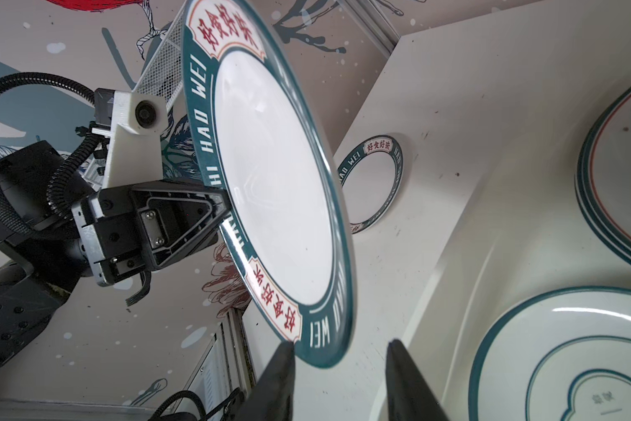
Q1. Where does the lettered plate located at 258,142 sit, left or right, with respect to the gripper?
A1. left

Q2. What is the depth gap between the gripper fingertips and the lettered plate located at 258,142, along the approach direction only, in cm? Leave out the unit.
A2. 8.6

